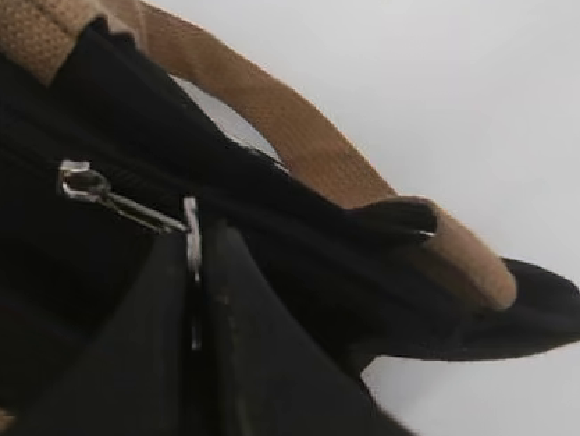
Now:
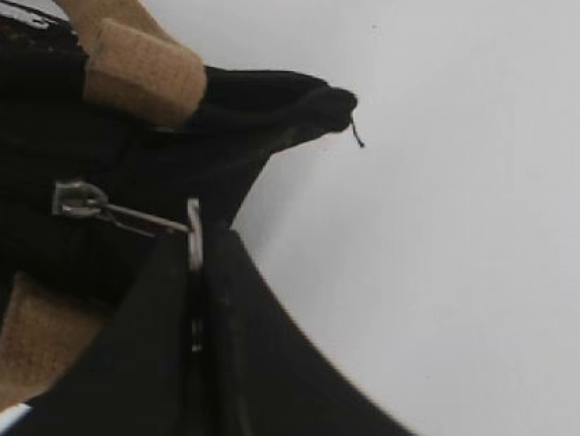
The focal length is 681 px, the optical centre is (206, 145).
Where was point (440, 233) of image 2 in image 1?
[568, 431]
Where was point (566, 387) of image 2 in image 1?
out of view
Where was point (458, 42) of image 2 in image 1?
out of view
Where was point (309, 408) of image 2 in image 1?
on the gripper
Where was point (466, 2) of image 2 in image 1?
out of view
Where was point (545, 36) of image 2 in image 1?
out of view
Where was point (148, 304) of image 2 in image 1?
on the gripper
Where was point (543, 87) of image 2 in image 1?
out of view
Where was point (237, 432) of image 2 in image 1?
on the gripper
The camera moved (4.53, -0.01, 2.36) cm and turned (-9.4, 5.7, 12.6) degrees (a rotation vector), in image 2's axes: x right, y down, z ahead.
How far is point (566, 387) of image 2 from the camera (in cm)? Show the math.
In image 1: out of view, so can't triangulate
Estimated depth: about 35.4 cm
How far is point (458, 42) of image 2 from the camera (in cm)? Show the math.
In image 1: out of view, so can't triangulate
Estimated depth: about 37.2 cm
